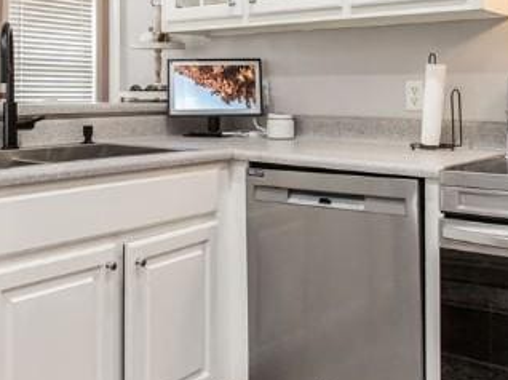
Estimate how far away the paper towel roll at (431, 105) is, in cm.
238.1
